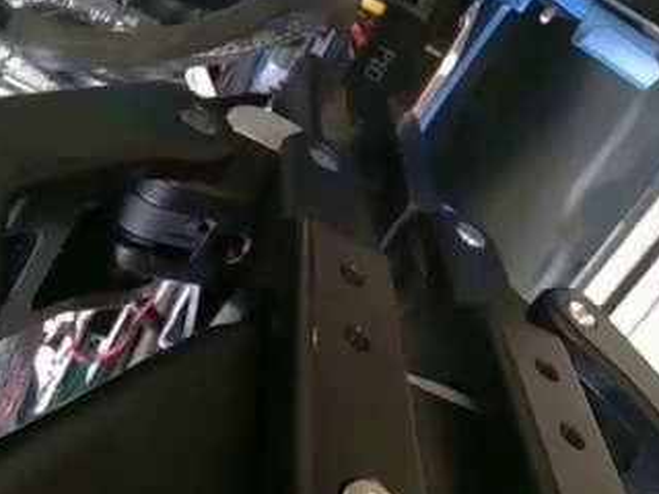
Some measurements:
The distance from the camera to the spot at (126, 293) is 4.2 inches.
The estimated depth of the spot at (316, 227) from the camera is 4.0 inches.
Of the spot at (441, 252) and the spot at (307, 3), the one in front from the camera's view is the spot at (441, 252).
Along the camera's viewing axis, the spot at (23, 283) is 3.6 inches out.
